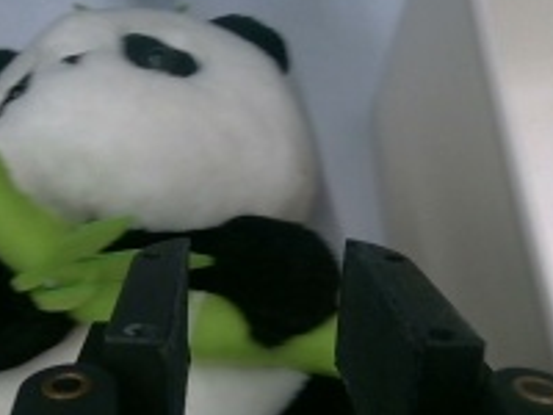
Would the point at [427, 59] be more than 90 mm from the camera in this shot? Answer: Yep
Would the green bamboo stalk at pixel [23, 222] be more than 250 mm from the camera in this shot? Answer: Nope
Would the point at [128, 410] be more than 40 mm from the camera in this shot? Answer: Yep
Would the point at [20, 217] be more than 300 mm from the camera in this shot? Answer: Nope
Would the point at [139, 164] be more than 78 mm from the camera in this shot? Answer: Yep
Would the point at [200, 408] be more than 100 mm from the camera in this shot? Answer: Yep
